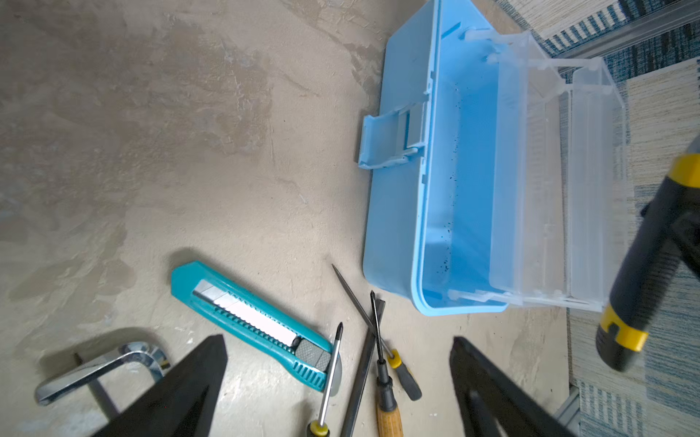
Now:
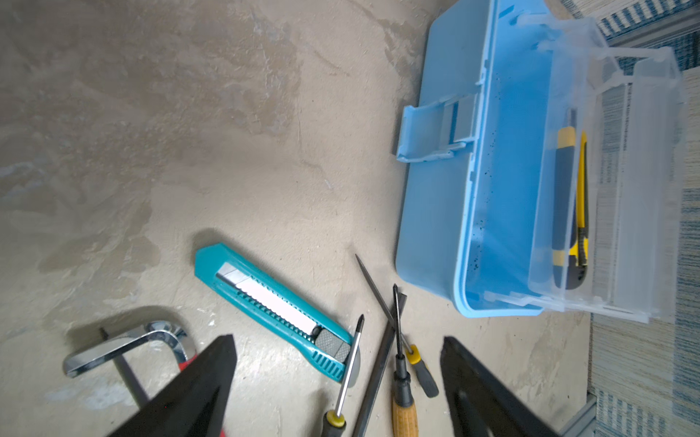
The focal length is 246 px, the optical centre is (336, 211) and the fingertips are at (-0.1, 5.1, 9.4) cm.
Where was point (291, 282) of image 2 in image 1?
[269, 295]
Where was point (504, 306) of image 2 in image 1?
[467, 303]
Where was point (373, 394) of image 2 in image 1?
[356, 402]
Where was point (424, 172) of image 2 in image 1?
[385, 178]
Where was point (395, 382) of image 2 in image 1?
[378, 388]
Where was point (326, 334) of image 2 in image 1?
[306, 344]
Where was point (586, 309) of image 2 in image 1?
[547, 302]
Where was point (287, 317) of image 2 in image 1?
[266, 329]
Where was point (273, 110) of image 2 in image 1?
[246, 132]
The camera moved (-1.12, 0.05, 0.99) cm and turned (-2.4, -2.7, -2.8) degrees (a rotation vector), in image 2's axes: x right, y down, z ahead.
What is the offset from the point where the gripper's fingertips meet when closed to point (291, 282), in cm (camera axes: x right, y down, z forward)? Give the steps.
Same point in image 1: (269, 295)
Lens distortion: small, but non-square pixels can throw off triangulation
Depth by eye ≈ 18.7 cm
Right of the camera ≈ -3.4 cm
Down from the camera ≈ 5.1 cm
From the fingertips = (right, down, depth) - fingertips = (-3.4, 5.1, 18.7) - (-0.1, 5.1, 9.4) = (-3.3, 0.0, 9.3) cm
Would closing now pinch that exact spot? no
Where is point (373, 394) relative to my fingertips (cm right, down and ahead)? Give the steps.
Same point in image 1: (356, 402)
Lens distortion: small, but non-square pixels can throw off triangulation
Depth by eye ≈ 22.1 cm
Right of the camera ≈ 3.3 cm
Down from the camera ≈ 15.6 cm
From the fingertips = (right, down, depth) - fingertips = (3.3, 15.6, 22.1) - (-0.1, 5.1, 9.4) = (3.4, 10.5, 12.7) cm
Would closing now pinch that exact spot? no
